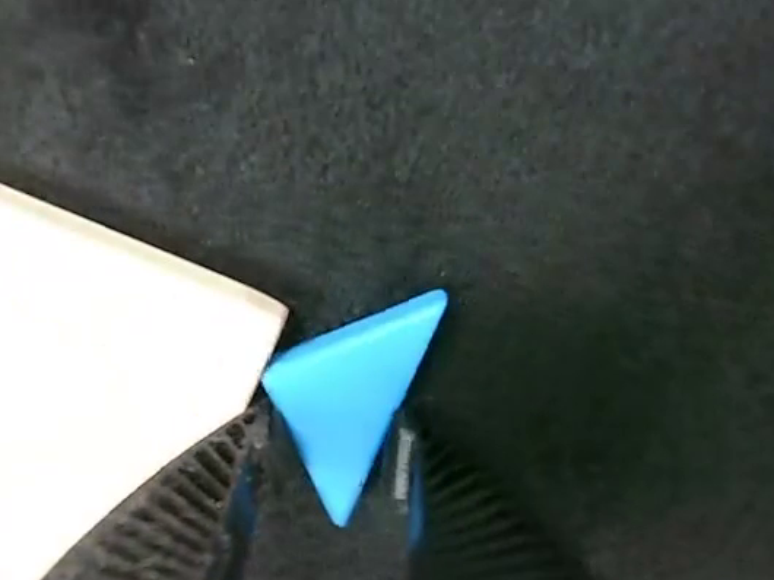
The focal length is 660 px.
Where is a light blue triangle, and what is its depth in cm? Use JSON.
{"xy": [354, 377], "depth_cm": 11.6}
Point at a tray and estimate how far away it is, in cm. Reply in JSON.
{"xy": [47, 333], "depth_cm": 11.9}
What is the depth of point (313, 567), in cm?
14.0
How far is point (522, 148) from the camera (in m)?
0.110
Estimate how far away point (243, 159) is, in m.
0.111
